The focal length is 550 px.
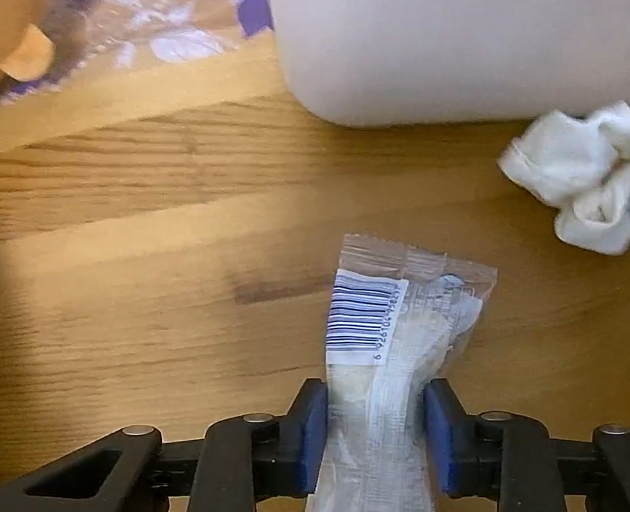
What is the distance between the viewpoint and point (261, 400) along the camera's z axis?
17.1cm

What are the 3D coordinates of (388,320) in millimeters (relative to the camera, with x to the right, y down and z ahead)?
(19, 16, 136)

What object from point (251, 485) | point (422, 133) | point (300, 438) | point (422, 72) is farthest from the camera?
point (422, 133)

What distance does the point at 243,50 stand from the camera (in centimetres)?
22.9

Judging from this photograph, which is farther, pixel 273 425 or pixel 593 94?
pixel 593 94

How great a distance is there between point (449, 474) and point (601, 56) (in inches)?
6.25

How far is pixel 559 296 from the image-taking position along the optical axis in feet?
0.604

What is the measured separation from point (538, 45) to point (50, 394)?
0.680ft

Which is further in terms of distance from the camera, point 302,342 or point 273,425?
point 302,342

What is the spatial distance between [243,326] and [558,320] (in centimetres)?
11.2

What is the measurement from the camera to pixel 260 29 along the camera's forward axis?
9.25 inches

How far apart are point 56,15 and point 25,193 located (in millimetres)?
113

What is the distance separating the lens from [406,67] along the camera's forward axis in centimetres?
17.0

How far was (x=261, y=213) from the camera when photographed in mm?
197

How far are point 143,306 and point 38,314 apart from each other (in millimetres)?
43

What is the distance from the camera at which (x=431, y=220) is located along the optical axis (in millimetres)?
196

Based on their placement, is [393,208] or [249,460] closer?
[249,460]

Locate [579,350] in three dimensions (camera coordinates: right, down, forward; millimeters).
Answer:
(95, 34, 176)

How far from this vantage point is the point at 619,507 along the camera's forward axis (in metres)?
0.066

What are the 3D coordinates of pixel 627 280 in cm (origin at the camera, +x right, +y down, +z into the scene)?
(12.2, 0.9, 18.6)

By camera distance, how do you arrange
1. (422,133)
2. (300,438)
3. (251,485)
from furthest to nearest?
(422,133) > (300,438) > (251,485)

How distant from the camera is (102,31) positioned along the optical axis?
23.9cm
